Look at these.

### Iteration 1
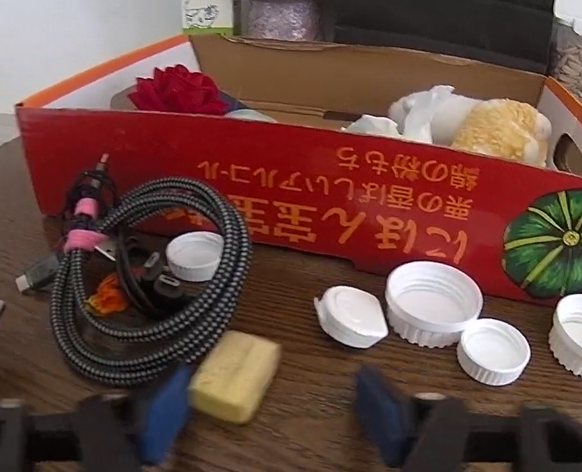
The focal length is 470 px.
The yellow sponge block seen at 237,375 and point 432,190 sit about 0.11 m from each other.

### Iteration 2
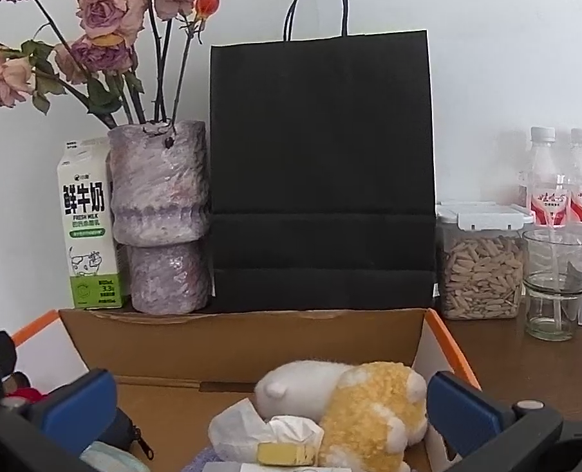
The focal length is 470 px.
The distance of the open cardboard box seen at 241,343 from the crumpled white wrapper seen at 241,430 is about 0.14 m.
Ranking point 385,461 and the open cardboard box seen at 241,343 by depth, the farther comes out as the open cardboard box seen at 241,343.
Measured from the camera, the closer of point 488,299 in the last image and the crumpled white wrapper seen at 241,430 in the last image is the crumpled white wrapper seen at 241,430 in the last image.
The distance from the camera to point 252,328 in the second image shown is 0.38 m.
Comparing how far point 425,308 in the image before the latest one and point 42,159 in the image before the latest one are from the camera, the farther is point 42,159 in the image before the latest one.
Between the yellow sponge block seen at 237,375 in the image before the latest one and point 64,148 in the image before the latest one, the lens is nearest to the yellow sponge block seen at 237,375 in the image before the latest one.
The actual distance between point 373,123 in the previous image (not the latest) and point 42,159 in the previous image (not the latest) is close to 0.19 m.
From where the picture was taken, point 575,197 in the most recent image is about 0.53 m away.
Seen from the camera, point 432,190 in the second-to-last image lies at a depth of 0.19 m.
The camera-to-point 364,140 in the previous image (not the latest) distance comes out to 0.19 m.
